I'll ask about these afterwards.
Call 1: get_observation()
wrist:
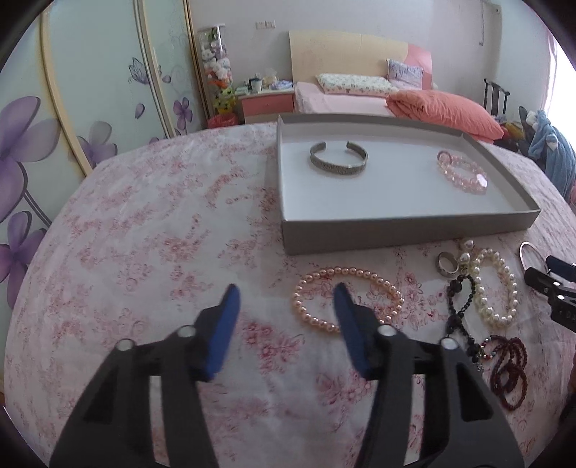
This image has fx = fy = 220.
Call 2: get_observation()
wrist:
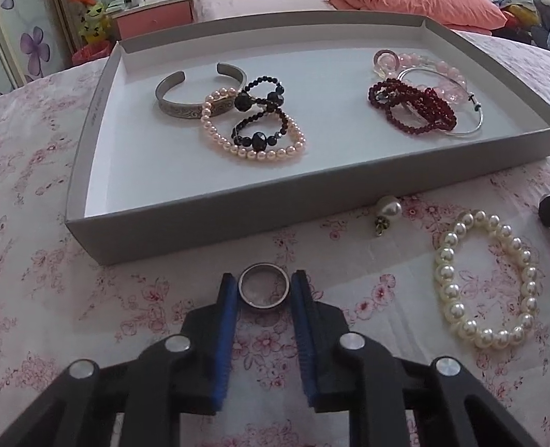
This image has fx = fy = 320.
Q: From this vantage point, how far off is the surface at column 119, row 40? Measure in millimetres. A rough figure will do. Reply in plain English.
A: The photo places the surface at column 119, row 40 at a depth of 1501 mm.
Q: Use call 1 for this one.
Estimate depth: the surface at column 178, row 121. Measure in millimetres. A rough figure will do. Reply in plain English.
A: The camera is separated from the surface at column 178, row 121 by 1356 mm.
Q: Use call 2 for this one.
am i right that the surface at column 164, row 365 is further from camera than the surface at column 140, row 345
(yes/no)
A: No
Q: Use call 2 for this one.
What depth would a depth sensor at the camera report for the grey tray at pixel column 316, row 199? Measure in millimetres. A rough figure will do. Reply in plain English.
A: The camera is separated from the grey tray at pixel column 316, row 199 by 135 mm.
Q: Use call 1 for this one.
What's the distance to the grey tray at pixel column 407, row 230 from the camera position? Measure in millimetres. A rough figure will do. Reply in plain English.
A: The photo places the grey tray at pixel column 407, row 230 at a depth of 144 mm.
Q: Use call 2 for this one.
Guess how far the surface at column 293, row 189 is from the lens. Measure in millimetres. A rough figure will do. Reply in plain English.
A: Looking through the camera, the surface at column 293, row 189 is about 125 mm away.
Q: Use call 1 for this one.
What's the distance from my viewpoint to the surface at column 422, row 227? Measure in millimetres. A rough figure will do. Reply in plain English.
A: The camera's distance to the surface at column 422, row 227 comes out to 141 mm.
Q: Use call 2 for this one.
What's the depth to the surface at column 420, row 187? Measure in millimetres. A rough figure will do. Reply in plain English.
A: The camera's distance to the surface at column 420, row 187 comes out to 153 mm.
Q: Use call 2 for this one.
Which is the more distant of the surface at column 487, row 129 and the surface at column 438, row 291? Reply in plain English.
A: Depth comparison of the surface at column 487, row 129 and the surface at column 438, row 291: the farther is the surface at column 487, row 129.
